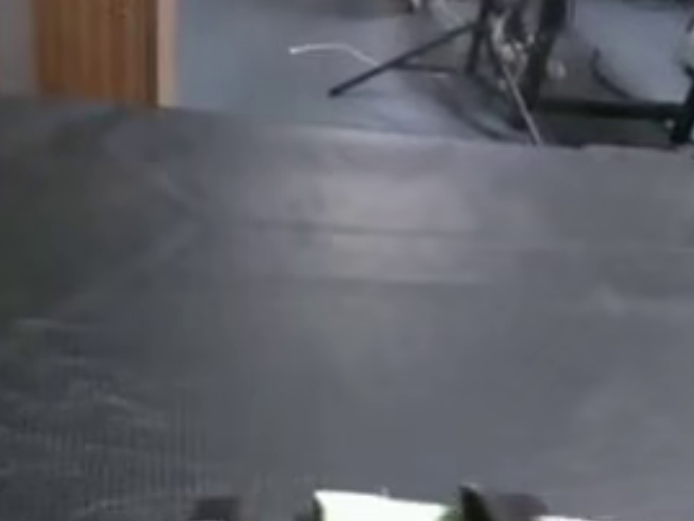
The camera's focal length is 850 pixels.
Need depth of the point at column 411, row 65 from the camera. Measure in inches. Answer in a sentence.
Along the camera's viewing axis, the point at column 411, row 65 is 98.8 inches out.
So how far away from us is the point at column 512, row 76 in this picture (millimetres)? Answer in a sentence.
In camera coordinates, the point at column 512, row 76 has a depth of 2244 millimetres.
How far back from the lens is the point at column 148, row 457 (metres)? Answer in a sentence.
From the lens, the point at column 148, row 457 is about 0.229 metres away.
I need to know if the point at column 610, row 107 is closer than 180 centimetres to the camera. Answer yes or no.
no
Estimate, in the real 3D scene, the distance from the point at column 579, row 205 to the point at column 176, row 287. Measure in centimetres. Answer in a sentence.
The real-world distance between the point at column 579, row 205 and the point at column 176, row 287 is approximately 18.8 centimetres.
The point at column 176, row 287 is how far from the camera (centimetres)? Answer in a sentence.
The estimated depth of the point at column 176, row 287 from the camera is 28.9 centimetres.
